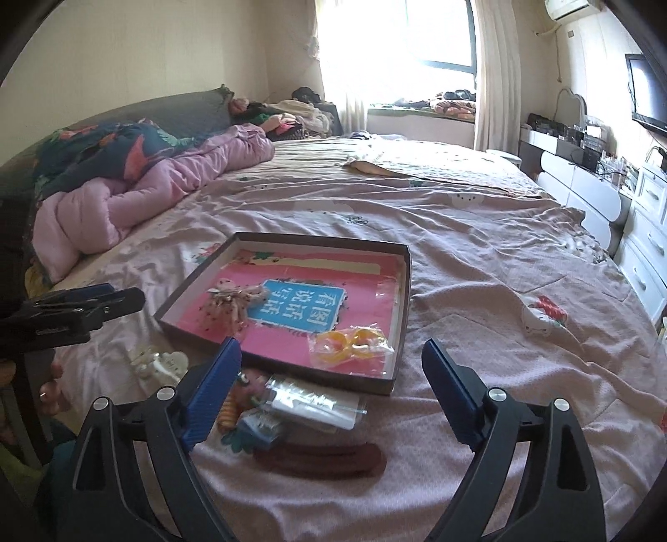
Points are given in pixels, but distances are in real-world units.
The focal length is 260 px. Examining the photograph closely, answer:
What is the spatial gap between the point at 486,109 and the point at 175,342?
113.28 inches

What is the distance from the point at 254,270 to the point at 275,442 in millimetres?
282

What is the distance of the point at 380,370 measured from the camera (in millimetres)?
247

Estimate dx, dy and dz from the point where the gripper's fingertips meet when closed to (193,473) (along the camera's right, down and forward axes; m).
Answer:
(-0.036, 0.013, -0.087)

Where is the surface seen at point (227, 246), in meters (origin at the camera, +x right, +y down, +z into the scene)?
(-0.181, -0.048, 0.420)

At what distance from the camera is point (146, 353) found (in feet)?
0.795

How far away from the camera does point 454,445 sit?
0.542 feet

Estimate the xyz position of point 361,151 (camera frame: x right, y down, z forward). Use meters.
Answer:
(0.149, -0.604, 1.167)

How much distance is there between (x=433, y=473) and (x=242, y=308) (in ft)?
0.914

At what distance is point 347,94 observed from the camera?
2.264 meters

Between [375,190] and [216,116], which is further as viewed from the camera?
[216,116]

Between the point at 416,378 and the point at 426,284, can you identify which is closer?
the point at 416,378

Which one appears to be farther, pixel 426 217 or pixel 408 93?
pixel 408 93

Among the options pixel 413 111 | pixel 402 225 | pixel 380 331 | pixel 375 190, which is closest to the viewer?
pixel 380 331

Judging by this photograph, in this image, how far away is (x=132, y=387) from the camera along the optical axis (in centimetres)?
21.4

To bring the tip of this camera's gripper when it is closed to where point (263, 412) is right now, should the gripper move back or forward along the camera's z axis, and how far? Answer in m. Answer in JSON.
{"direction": "forward", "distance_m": 0.056}

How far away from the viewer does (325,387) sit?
0.720 ft

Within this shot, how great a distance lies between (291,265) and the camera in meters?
0.406

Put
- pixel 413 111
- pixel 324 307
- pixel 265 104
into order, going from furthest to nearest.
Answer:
pixel 413 111, pixel 265 104, pixel 324 307

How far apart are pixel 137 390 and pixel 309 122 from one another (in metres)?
2.415

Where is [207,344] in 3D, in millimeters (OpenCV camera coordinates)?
(-134, 77, 248)

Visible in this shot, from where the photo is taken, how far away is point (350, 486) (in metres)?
0.152

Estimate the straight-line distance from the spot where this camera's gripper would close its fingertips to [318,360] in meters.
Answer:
0.134

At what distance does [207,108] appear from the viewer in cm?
159.9

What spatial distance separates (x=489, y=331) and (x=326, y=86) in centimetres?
295.3

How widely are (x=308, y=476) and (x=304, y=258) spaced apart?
32.3 cm

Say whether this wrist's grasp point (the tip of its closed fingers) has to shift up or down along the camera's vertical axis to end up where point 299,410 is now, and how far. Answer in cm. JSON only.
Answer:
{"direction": "down", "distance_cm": 7.5}
